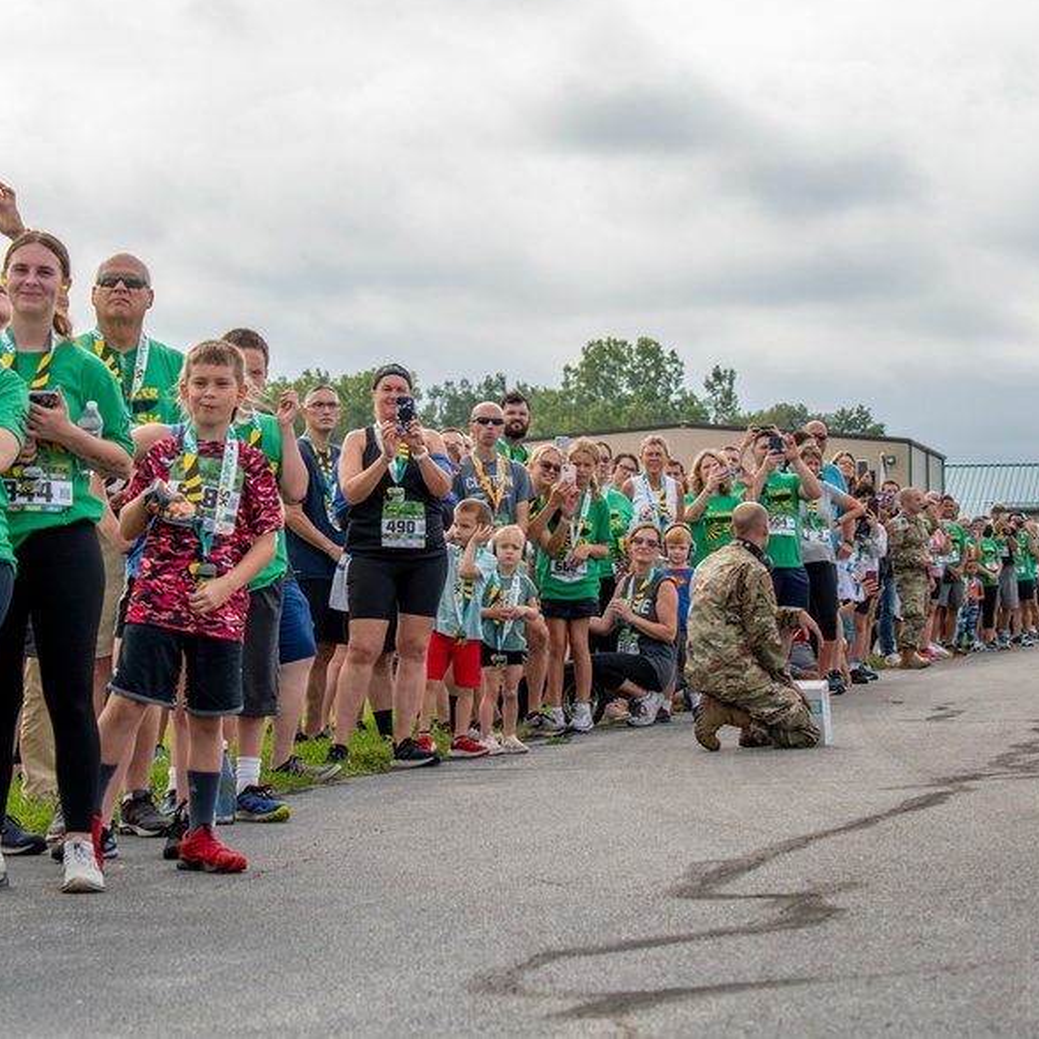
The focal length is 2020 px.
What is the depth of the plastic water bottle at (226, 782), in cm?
878.1
